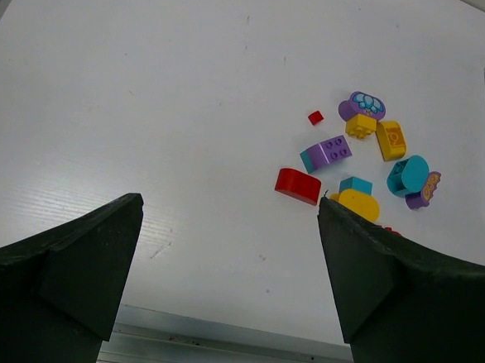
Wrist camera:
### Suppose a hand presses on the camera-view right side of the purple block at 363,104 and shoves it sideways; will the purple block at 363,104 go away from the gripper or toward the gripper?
toward the gripper

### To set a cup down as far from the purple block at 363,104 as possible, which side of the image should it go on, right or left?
left

